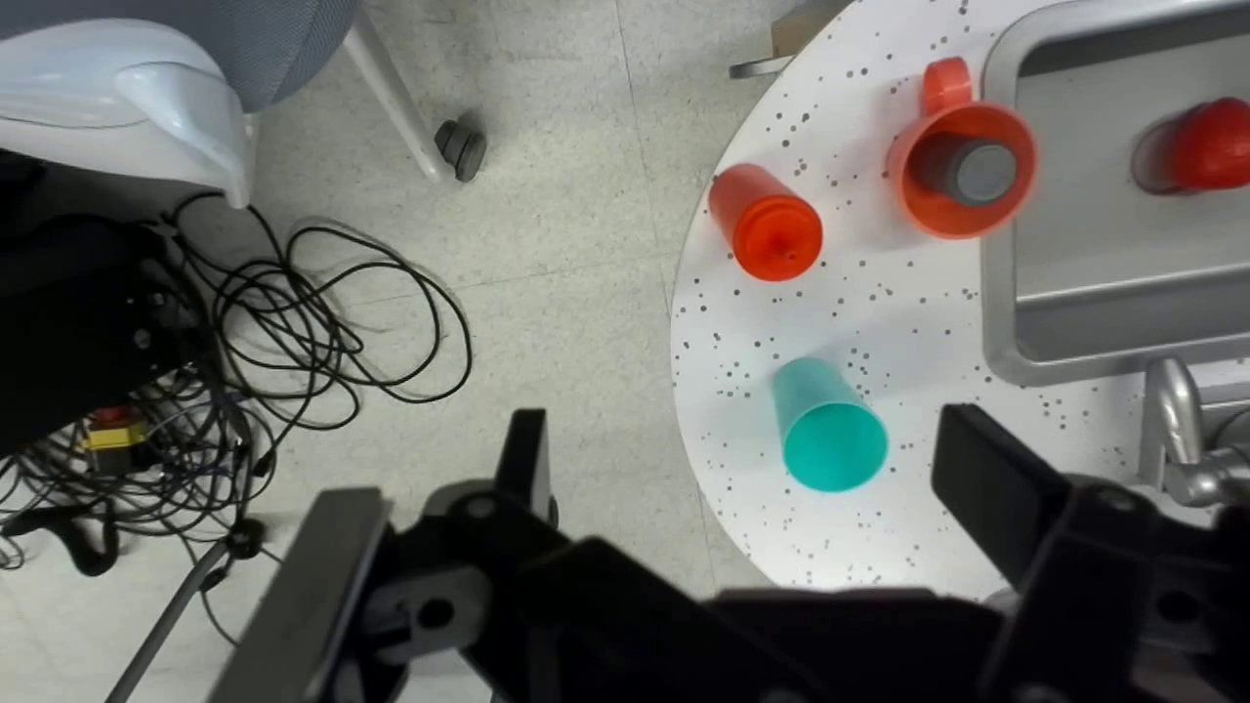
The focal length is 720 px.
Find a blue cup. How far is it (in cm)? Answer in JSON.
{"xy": [835, 442], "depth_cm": 30.6}
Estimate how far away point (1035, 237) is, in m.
0.41
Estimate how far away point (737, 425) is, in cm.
40.0
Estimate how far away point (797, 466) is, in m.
0.31
